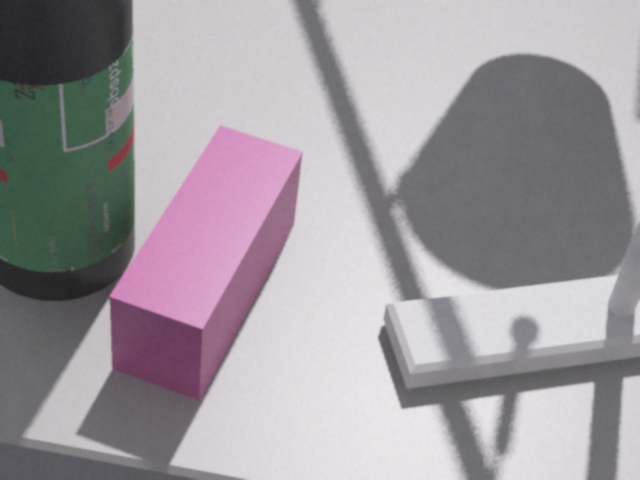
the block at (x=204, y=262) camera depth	419mm.
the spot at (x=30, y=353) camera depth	434mm.
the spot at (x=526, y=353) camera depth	439mm.
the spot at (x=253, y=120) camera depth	521mm.
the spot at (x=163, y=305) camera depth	405mm.
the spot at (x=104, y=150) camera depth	410mm.
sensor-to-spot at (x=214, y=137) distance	459mm.
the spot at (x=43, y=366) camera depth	430mm.
